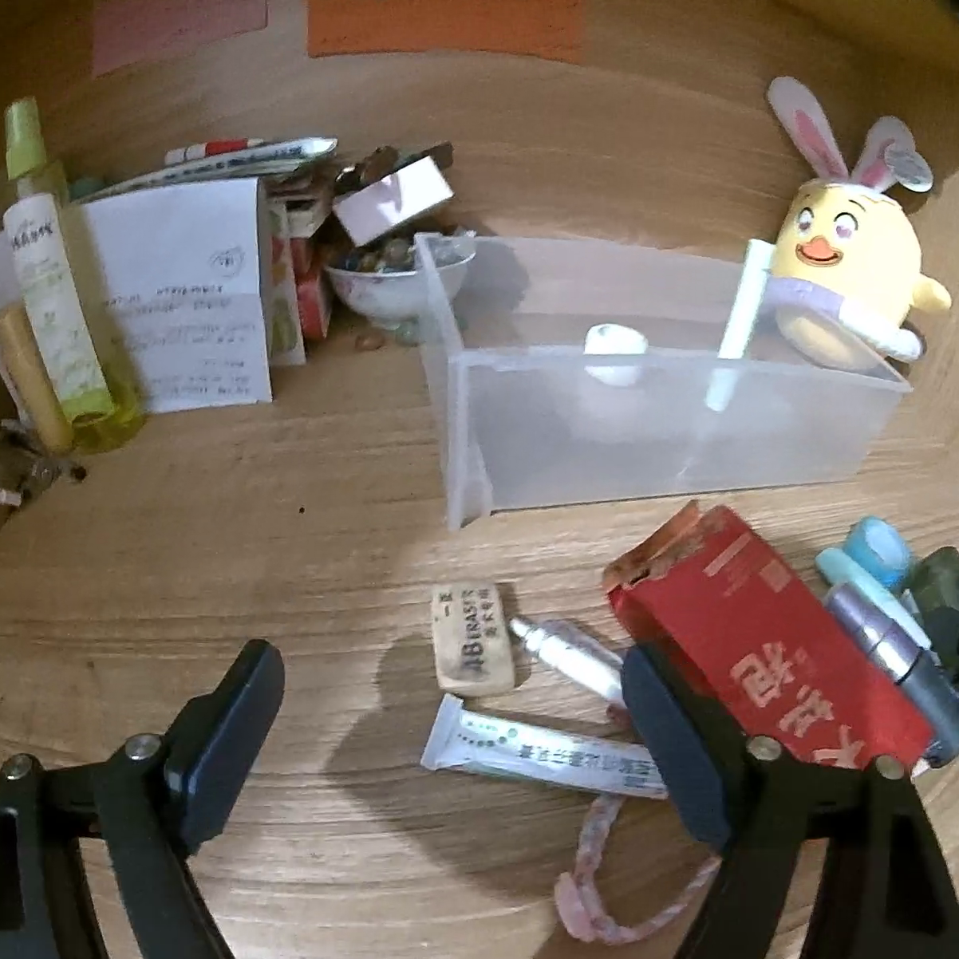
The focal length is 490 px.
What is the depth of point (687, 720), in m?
0.077
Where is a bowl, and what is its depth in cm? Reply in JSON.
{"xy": [397, 278], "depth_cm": 27.3}
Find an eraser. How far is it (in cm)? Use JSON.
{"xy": [471, 637], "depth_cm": 15.3}
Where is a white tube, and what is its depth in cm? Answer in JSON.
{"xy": [549, 753], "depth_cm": 12.3}
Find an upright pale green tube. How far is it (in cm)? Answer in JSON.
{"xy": [739, 321], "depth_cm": 22.0}
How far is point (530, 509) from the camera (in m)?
0.209
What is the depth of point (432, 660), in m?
0.159
